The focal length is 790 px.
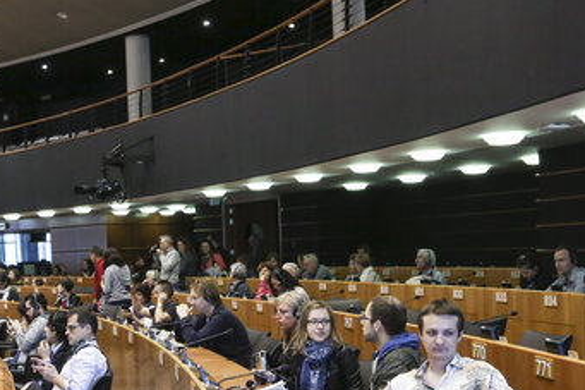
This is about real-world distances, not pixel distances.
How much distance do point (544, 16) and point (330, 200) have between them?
8980 millimetres

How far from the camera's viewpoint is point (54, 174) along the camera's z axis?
15.9 meters

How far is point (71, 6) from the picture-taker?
51.0 feet

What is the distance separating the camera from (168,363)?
16.7 feet

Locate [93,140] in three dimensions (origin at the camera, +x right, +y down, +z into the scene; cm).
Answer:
(-386, -106, 1507)

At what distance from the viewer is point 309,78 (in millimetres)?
9258

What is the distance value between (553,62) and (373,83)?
8.32 ft

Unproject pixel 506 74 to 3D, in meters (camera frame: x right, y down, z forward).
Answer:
(1.57, -0.87, 6.18)

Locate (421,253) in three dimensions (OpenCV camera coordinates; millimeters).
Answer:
(1460, 687, 9261)

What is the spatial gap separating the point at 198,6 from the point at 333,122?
7.53 meters

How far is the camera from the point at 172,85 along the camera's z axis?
676 inches

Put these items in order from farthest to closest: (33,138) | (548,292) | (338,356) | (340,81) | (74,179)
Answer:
(33,138), (74,179), (340,81), (548,292), (338,356)

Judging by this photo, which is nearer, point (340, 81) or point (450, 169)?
point (340, 81)

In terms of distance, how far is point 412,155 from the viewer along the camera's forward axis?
907 cm

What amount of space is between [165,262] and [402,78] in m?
4.87

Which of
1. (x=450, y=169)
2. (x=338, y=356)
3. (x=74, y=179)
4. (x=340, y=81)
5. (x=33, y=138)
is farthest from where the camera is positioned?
(x=33, y=138)

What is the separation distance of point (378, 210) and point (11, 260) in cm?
1059

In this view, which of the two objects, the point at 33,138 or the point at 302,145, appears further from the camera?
the point at 33,138

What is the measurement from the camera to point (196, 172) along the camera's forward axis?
39.5 ft

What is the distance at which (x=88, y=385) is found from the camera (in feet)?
16.4

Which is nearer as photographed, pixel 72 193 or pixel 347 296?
pixel 347 296

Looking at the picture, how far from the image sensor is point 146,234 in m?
18.0

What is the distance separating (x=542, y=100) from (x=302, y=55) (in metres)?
4.06
